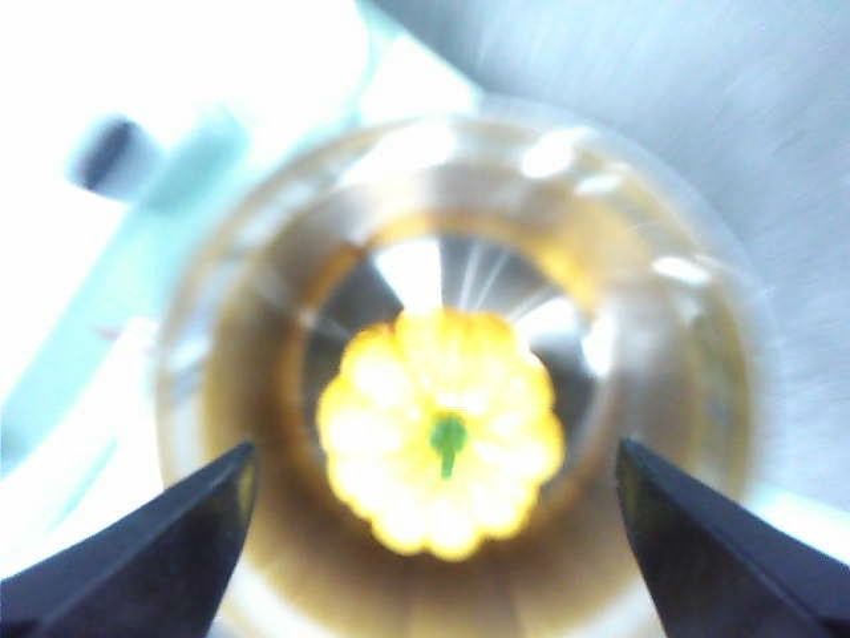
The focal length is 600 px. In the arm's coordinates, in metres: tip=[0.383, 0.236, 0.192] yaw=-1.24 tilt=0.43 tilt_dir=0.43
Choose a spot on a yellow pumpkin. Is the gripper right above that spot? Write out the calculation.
Yellow pumpkin: pixel (438, 451)
Where the gripper would land: (446, 425)
Gap right in the image ~ -0.003 m
Gap up in the image ~ -0.008 m
Image right, in the arm's axes = (cos(yaw), sin(yaw)) = (cos(-1.24), sin(-1.24)) = (0.325, -0.946)
Image up, in the arm's axes = (-sin(yaw), cos(yaw)) = (0.946, 0.325)
Move = gap right * image right + gap up * image up = -0.003 * (0.325, -0.946) + (-0.008) * (0.946, 0.325) = (-0.009, 0.000) m
New position = tip + move = (0.383, 0.236) + (-0.009, 0.000) = (0.374, 0.236) m
Length of the move = sqrt((-0.009)**2 + 0.000**2) = 0.009 m
Lined up (within 0.02 m)? 0.009 < 0.02, so yes
